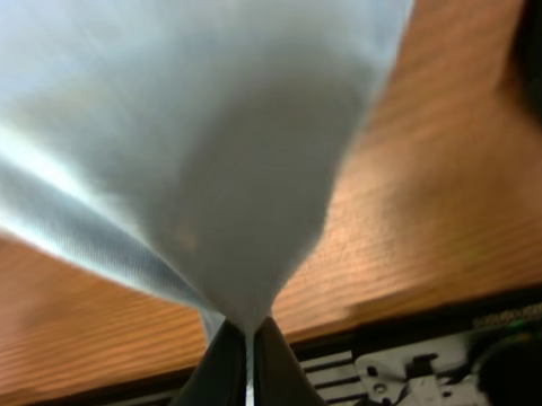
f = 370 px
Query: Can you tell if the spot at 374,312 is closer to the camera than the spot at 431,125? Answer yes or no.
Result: no
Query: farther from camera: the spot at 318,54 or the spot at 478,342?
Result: spot at 478,342
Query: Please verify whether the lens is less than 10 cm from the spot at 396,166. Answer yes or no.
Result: no
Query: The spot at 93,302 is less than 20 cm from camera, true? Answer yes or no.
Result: no
